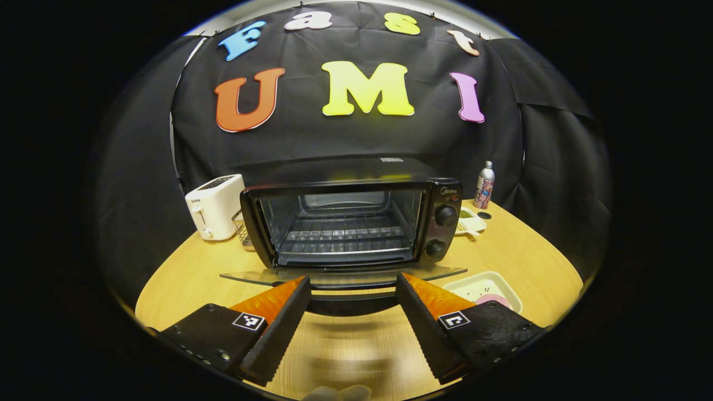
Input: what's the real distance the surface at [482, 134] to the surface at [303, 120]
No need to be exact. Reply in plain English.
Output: Somewhere around 740 millimetres.
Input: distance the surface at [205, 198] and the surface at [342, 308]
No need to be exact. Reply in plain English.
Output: Straight line: 418 millimetres.
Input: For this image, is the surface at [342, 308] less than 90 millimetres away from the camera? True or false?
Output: False
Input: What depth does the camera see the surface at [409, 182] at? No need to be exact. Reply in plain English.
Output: About 215 millimetres from the camera.
